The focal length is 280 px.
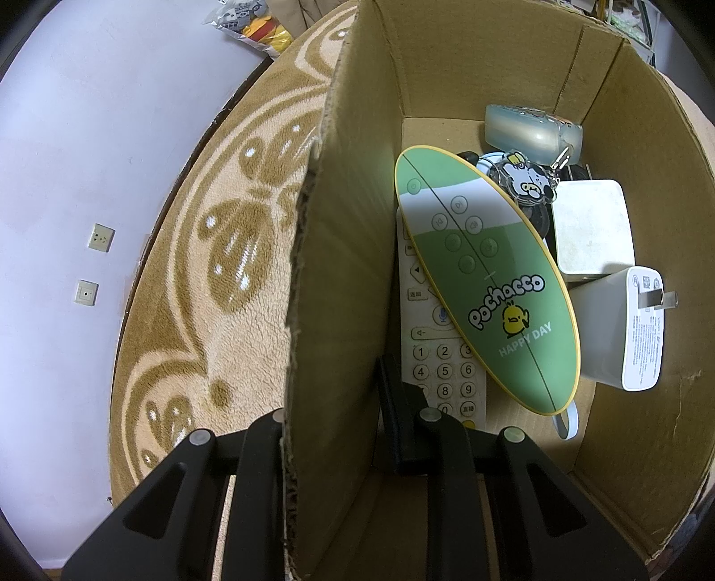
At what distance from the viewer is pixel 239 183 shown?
22.1 centimetres

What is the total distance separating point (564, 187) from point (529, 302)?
0.06 m

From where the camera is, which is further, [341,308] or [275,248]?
[275,248]

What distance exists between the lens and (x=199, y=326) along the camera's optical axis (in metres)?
0.21

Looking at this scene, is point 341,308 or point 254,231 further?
point 254,231

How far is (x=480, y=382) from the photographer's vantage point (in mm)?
115

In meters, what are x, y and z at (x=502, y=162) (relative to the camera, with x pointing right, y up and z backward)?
(0.071, 0.062, -0.108)

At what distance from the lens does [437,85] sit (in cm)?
12.8

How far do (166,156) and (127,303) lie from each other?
1.874 ft

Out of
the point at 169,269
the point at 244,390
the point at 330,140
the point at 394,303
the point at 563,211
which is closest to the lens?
the point at 330,140

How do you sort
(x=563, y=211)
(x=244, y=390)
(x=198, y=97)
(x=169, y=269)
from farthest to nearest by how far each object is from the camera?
(x=198, y=97) > (x=169, y=269) > (x=244, y=390) > (x=563, y=211)

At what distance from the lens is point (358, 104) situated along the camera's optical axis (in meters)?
0.07

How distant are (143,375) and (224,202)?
0.676 feet

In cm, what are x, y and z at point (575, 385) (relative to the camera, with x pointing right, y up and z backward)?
(9.0, -3.8, -8.0)

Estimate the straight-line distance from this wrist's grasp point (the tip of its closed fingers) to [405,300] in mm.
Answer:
40

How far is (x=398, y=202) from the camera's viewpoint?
0.13 metres

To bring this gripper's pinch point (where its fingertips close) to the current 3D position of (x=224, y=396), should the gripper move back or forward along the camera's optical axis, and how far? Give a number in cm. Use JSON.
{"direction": "forward", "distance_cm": 4.8}

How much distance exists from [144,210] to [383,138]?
101.8cm

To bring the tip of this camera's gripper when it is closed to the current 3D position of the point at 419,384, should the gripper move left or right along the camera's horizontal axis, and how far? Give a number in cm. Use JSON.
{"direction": "right", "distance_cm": 3.1}

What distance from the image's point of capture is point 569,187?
9.3 cm

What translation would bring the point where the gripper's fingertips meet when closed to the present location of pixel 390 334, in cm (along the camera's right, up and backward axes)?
(1.9, 1.2, -1.1)

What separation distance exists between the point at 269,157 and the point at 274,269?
10.8 centimetres

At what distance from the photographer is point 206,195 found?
235 millimetres

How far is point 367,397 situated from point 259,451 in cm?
5.7

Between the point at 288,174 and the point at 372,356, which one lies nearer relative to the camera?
the point at 372,356

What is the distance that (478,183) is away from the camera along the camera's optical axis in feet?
0.34

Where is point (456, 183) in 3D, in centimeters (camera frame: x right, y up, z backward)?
(4.6, 4.8, -11.1)
